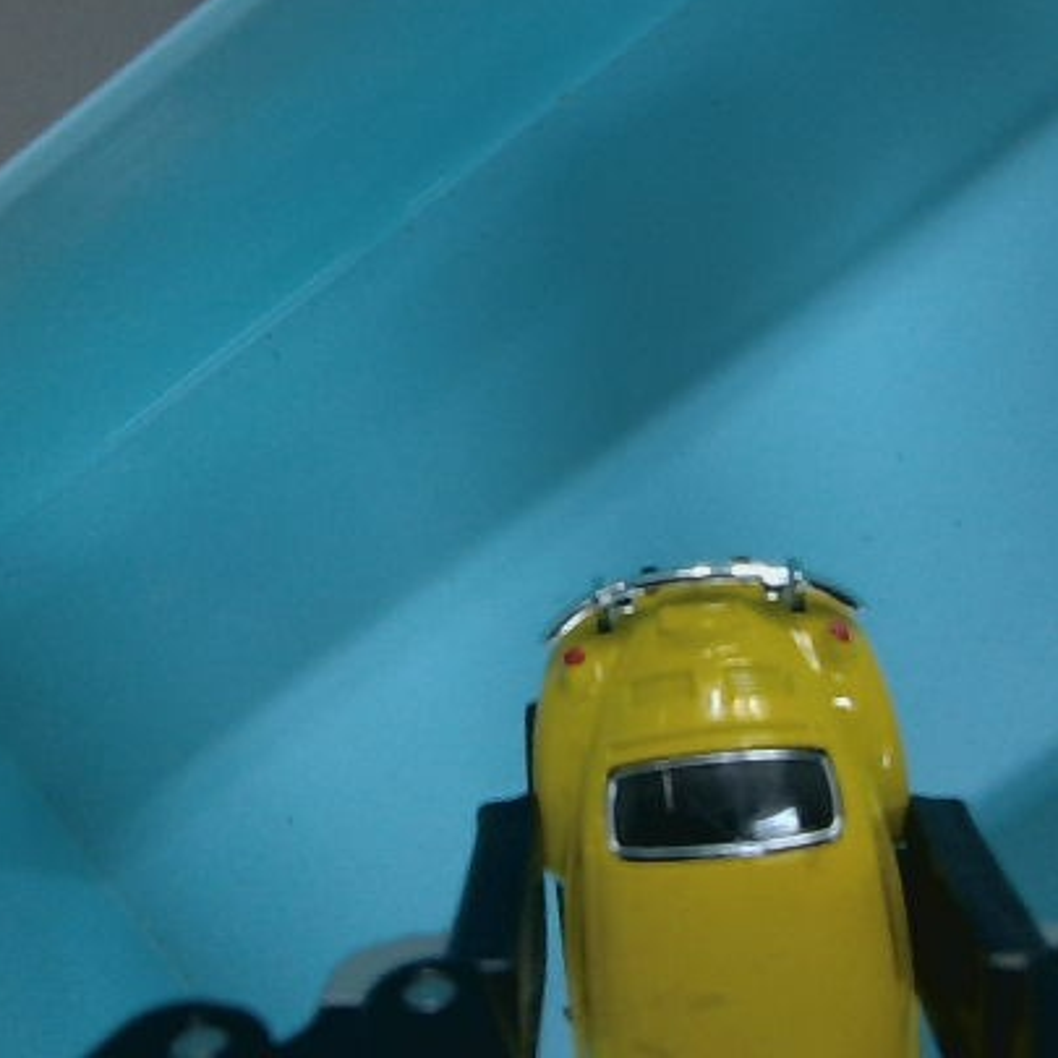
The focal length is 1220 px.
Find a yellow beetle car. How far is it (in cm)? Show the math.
Position in the image: (717, 737)
Endpoints: (543, 818), (906, 805)
Size in the image = sqrt((906 - 543)**2 + (818 - 805)**2) = 363 px
Physical size ~ 4.4 cm
Distance = focal length * physical size / size in the image = 1220 * 4.4 / 363 = 14.8 cm
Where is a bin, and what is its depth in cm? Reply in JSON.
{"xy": [931, 202], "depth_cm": 22.9}
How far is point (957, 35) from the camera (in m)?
0.23
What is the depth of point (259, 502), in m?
0.24
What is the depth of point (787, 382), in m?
0.23
